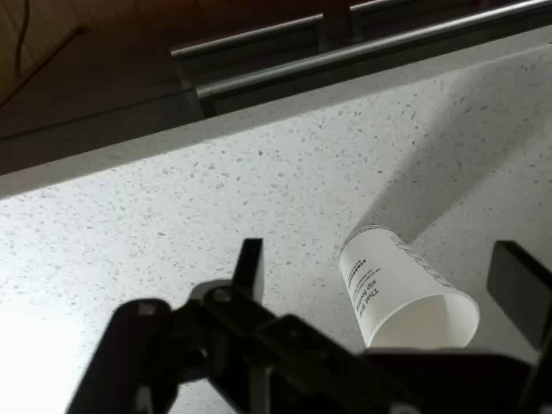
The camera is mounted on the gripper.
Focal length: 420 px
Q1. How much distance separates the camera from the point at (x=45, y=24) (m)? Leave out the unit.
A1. 1.019

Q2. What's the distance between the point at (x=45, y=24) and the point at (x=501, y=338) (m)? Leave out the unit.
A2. 1.127

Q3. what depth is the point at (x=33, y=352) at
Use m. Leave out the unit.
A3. 0.327

